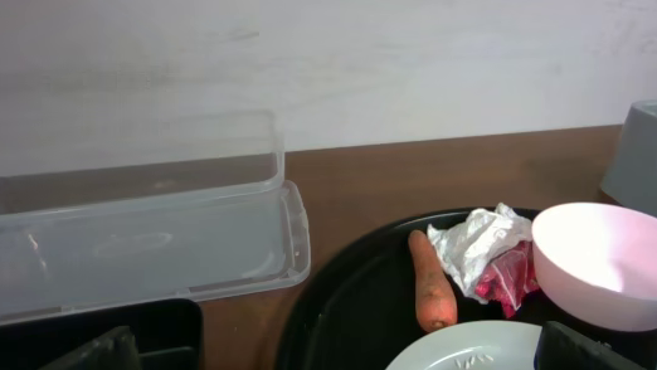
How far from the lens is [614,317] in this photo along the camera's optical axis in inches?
10.69

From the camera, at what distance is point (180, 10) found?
20.91 inches

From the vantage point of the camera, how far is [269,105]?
23.56 inches

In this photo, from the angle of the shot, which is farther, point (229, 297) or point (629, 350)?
point (229, 297)

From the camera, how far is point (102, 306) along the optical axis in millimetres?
347

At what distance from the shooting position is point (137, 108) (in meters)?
0.582

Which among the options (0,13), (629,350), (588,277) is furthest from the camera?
(0,13)

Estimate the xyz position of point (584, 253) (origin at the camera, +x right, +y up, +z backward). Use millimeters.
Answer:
(227, -61, -351)

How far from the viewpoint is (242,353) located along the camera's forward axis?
30.1cm

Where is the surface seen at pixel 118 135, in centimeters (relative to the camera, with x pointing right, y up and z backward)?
(-30.1, 7.1, -59.6)

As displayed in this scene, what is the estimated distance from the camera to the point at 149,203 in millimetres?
299

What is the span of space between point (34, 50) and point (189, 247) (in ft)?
1.317

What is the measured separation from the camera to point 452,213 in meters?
0.411

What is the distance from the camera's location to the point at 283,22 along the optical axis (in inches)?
21.58

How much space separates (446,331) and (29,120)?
0.606 meters

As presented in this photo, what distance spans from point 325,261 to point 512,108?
0.424 m

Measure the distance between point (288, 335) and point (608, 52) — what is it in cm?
63.0

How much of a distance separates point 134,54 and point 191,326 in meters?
0.404

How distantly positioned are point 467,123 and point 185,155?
0.436 metres

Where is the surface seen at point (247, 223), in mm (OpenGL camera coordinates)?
(-64, -31, -325)

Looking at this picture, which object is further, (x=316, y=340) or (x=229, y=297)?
(x=229, y=297)

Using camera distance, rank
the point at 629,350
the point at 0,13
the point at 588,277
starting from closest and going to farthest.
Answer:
the point at 629,350, the point at 588,277, the point at 0,13

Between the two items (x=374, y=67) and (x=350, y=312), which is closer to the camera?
(x=350, y=312)
